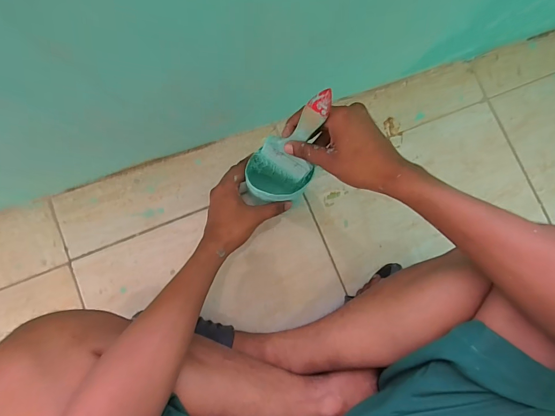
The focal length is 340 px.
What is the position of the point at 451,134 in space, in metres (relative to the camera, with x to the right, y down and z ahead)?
(0.324, -0.137, 0.629)

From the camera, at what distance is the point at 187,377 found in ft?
1.230

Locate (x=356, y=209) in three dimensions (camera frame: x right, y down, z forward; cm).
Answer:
(13.8, 0.2, 58.8)

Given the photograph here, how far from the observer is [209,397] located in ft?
1.256

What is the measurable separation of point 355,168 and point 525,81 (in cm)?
52.4

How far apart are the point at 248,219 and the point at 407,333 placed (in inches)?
9.36

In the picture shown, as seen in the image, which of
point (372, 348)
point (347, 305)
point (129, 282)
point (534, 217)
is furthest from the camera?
point (534, 217)

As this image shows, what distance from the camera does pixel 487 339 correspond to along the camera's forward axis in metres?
0.344

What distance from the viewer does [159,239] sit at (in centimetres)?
55.0

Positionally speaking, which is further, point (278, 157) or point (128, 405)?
point (278, 157)

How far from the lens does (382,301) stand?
43.0 centimetres

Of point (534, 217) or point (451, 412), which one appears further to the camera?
point (534, 217)

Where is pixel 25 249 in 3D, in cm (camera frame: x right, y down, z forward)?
(-40.0, 6.5, 53.7)

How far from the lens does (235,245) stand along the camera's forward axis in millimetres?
446

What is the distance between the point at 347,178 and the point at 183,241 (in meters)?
0.312

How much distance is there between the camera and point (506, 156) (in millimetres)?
622

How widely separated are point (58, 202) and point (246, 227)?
1.095 feet

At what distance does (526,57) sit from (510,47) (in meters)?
0.037

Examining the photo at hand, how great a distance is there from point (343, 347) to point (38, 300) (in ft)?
1.549

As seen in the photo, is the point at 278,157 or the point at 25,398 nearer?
the point at 25,398

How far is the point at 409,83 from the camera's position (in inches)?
24.60

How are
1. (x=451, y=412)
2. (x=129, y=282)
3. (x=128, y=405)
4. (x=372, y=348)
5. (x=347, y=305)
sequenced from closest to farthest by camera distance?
(x=128, y=405), (x=451, y=412), (x=372, y=348), (x=347, y=305), (x=129, y=282)

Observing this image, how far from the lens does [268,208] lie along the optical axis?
0.470m
